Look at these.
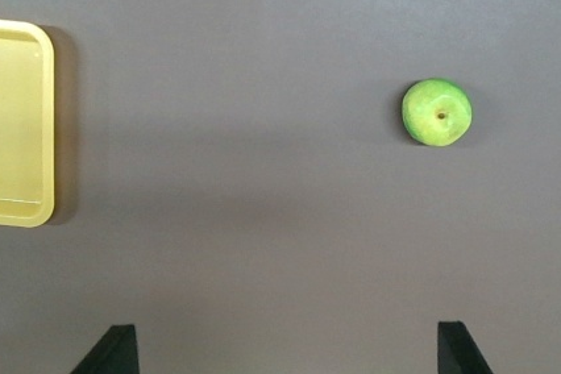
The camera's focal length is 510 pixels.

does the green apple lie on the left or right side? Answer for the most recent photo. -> right
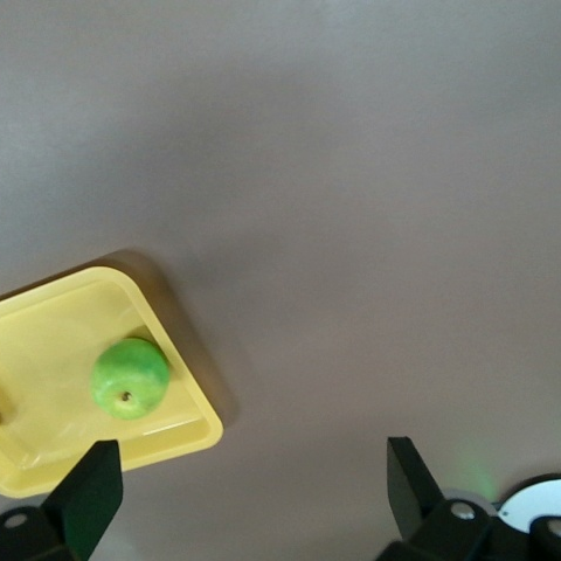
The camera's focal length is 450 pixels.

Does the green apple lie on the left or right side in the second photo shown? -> left
